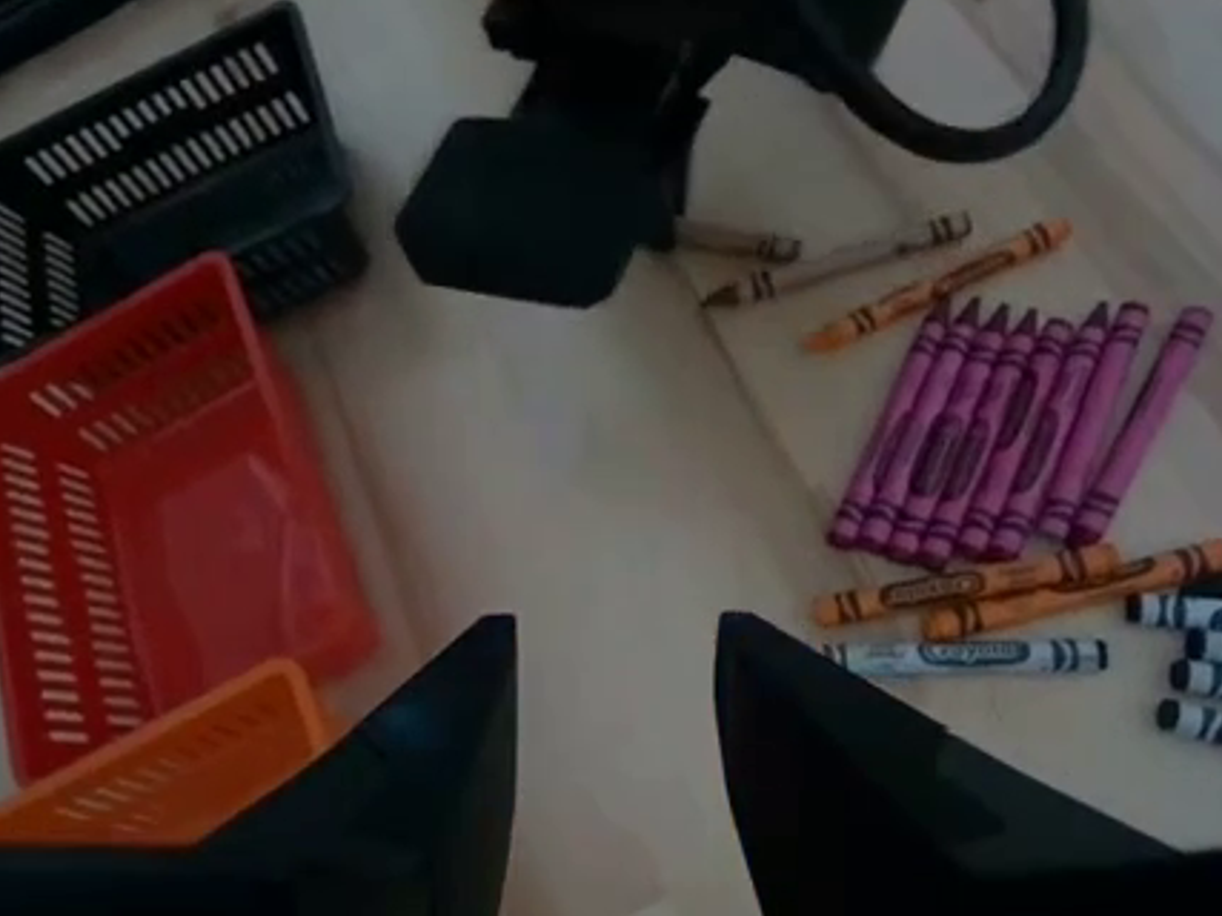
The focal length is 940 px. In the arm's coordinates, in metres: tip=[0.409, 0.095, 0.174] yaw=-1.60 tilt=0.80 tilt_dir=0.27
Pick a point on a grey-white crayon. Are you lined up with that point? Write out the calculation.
Grey-white crayon: pixel (1194, 722)
Spot straight below the gripper: (747, 785)
Gap right in the picture ≈ 0.117 m
Gap up in the picture ≈ 0.012 m
Picture right, in the arm's axes = (cos(yaw), sin(yaw)) = (cos(-1.60), sin(-1.60)) = (-0.029, -1.000)
Picture up, in the arm's axes = (-sin(yaw), cos(yaw)) = (1.000, -0.029)
Move = gap right · picture right + gap up · picture up = 0.117 · (-0.029, -1.000) + 0.012 · (1.000, -0.029) = (0.009, -0.117) m
New position = tip + move = (0.409, 0.095) + (0.009, -0.117) = (0.418, -0.022) m
Length of the move = √(0.009² + (-0.117)²) = 0.117 m
Lined up (within 0.02 m)? 0.117 ≥ 0.02, so no
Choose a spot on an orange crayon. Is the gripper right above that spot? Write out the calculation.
Orange crayon: pixel (1043, 239)
Spot straight below the gripper: (747, 785)
Gap right in the picture ≈ 0.109 m
Gap up in the picture ≈ 0.168 m
Picture right, in the arm's axes = (cos(yaw), sin(yaw)) = (cos(-1.60), sin(-1.60)) = (-0.029, -1.000)
Picture up, in the arm's axes = (-sin(yaw), cos(yaw)) = (1.000, -0.029)
Move = gap right · picture right + gap up · picture up = 0.109 · (-0.029, -1.000) + 0.168 · (1.000, -0.029) = (0.165, -0.114) m
New position = tip + move = (0.409, 0.095) + (0.165, -0.114) = (0.574, -0.019) m
Length of the move = √(0.165² + (-0.114)²) = 0.201 m
Lined up (within 0.02 m)? 0.201 ≥ 0.02, so no
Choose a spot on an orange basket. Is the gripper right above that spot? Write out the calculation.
Orange basket: pixel (153, 794)
Spot straight below the gripper: (747, 785)
Gap right in the picture ≈ -0.178 m
Gap up in the picture ≈ -0.002 m
Picture right, in the arm's axes = (cos(yaw), sin(yaw)) = (cos(-1.60), sin(-1.60)) = (-0.029, -1.000)
Picture up, in the arm's axes = (-sin(yaw), cos(yaw)) = (1.000, -0.029)
Move = gap right · picture right + gap up · picture up = -0.178 · (-0.029, -1.000) + (-0.002) · (1.000, -0.029) = (0.003, 0.178) m
New position = tip + move = (0.409, 0.095) + (0.003, 0.178) = (0.412, 0.273) m
Length of the move = √(0.003² + 0.178²) = 0.178 m
Lined up (within 0.02 m)? 0.178 ≥ 0.02, so no
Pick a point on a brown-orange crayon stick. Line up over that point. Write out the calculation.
Brown-orange crayon stick: pixel (1163, 571)
Spot straight below the gripper: (747, 785)
Gap right in the picture ≈ 0.117 m
Gap up in the picture ≈ 0.053 m
Picture right, in the arm's axes = (cos(yaw), sin(yaw)) = (cos(-1.60), sin(-1.60)) = (-0.029, -1.000)
Picture up, in the arm's axes = (-sin(yaw), cos(yaw)) = (1.000, -0.029)
Move = gap right · picture right + gap up · picture up = 0.117 · (-0.029, -1.000) + 0.053 · (1.000, -0.029) = (0.050, -0.119) m
New position = tip + move = (0.409, 0.095) + (0.050, -0.119) = (0.459, -0.024) m
Length of the move = √(0.050² + (-0.119)²) = 0.129 m
Already lined up (within 0.02 m)? 0.129 ≥ 0.02, so no
